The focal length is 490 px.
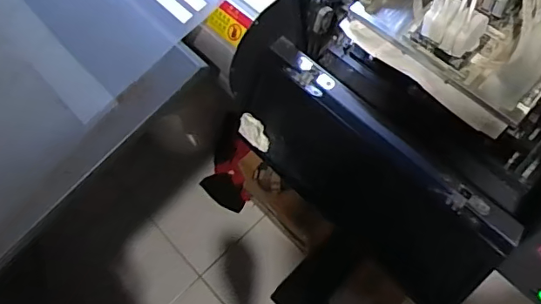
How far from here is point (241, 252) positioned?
1562 mm

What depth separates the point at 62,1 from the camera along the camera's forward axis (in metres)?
0.708

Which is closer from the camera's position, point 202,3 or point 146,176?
point 202,3

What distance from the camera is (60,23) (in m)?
0.709

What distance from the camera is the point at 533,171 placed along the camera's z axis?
0.585 metres

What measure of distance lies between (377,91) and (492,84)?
0.879 feet

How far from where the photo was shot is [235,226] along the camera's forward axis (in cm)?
158.3

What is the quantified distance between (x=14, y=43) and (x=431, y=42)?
553 millimetres

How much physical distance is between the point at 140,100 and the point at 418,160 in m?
0.341

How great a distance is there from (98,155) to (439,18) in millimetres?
409

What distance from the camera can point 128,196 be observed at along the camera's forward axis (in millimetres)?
1590

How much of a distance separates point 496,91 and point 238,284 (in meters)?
1.157

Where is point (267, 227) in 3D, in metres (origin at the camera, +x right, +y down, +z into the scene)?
(-0.009, 0.242, 1.603)

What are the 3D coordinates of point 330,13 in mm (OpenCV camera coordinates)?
(86, -198, 689)

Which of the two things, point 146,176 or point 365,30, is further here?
point 146,176

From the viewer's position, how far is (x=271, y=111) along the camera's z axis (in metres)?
0.717

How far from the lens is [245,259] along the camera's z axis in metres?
1.555

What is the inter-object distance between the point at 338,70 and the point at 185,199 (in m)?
0.942

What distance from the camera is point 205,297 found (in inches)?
59.06

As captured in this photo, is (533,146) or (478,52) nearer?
(478,52)

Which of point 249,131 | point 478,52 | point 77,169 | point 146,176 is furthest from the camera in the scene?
point 146,176

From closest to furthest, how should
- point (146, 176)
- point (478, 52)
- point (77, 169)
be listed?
point (478, 52), point (77, 169), point (146, 176)

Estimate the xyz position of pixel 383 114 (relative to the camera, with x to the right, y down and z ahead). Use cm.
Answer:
(18.4, -6.1, 78.5)
